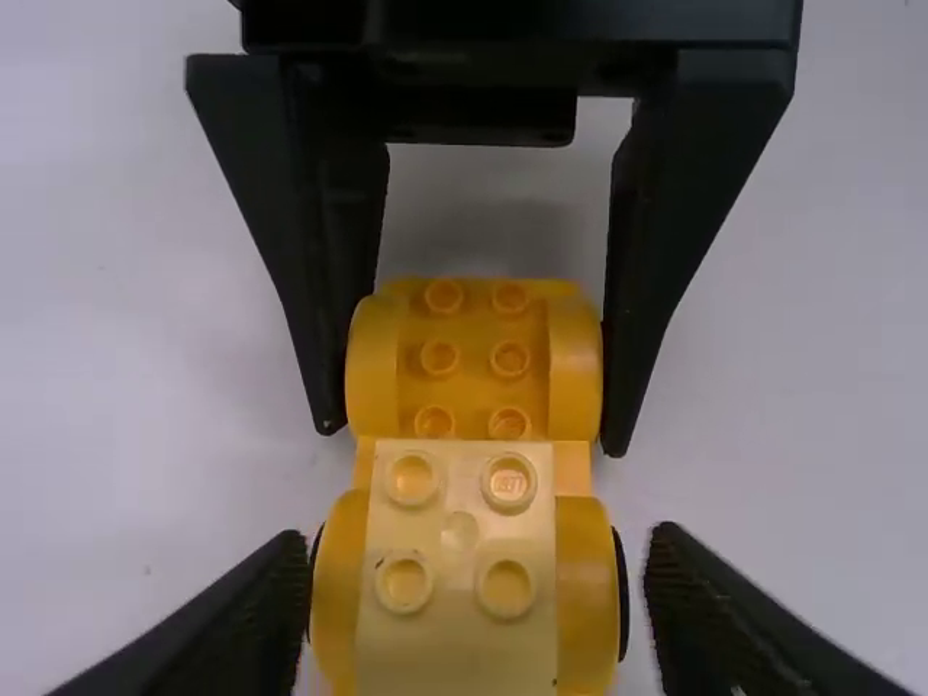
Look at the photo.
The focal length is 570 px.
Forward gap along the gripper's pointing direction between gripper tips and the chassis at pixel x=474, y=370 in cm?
4.4 cm

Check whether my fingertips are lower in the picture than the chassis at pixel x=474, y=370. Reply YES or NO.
YES

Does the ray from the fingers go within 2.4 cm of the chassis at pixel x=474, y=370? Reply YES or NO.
YES

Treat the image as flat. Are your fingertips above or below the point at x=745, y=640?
above

